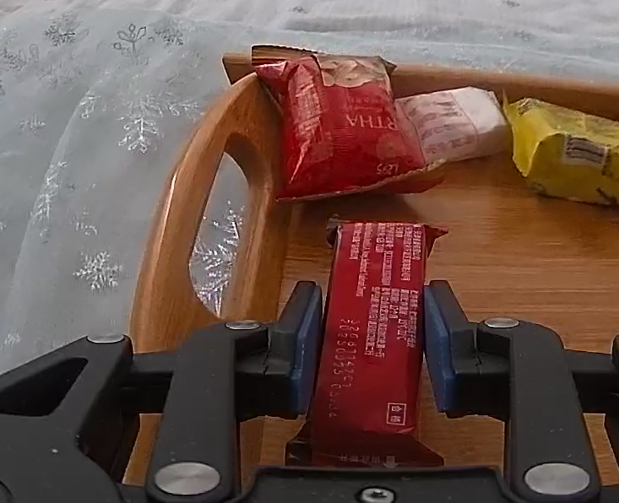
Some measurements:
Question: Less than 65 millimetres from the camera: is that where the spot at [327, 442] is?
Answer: No

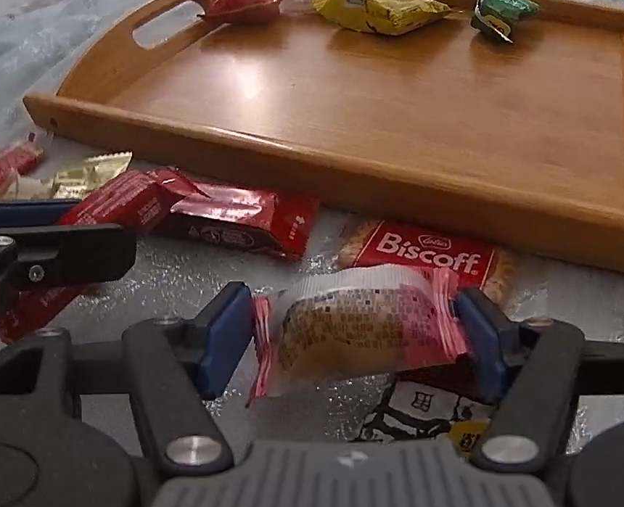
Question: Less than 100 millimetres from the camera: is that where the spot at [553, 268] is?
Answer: No

